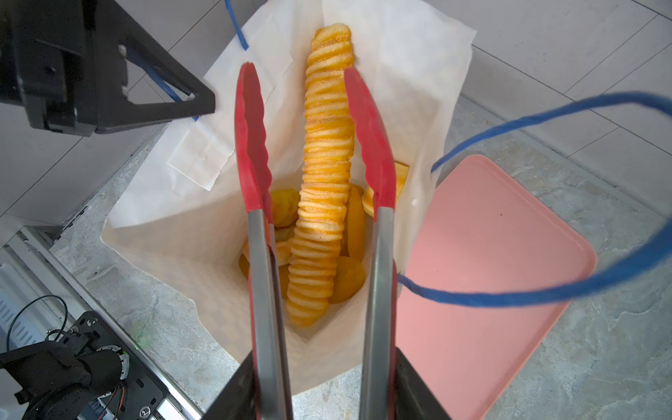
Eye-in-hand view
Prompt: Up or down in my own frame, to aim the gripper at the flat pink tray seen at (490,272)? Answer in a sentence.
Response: For pointing at the flat pink tray seen at (490,272), the required vertical shift in the end effector's frame is down.

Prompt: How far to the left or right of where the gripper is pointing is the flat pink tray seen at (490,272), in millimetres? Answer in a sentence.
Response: Laterally, the flat pink tray seen at (490,272) lies away from the gripper tips by 279 mm to the right.

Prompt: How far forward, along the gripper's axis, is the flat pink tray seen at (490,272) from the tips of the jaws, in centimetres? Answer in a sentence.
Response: Only counting the approach direction, the flat pink tray seen at (490,272) is forward of the fingertip plane by 26.4 cm.

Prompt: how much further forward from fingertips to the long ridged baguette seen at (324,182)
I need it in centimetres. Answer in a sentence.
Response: Looking down the gripper's axis, the fingertips are behind the long ridged baguette seen at (324,182) by 18.7 cm.

